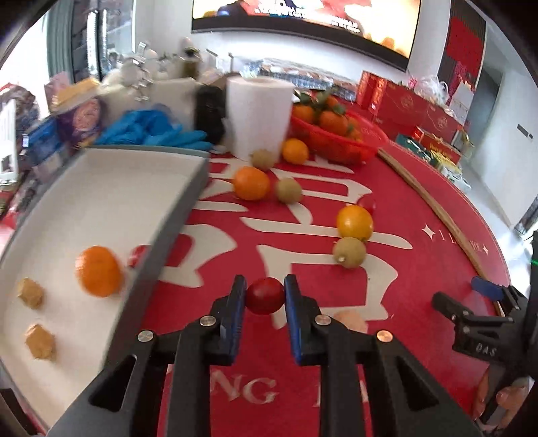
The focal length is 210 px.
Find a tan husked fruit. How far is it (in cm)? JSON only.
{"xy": [348, 251], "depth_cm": 14.9}
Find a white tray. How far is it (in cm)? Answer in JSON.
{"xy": [116, 199], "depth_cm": 18.0}
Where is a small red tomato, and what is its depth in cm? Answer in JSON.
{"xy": [264, 298], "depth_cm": 10.5}
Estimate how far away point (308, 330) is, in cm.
7.2
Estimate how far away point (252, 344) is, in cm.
11.9
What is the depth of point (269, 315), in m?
0.13
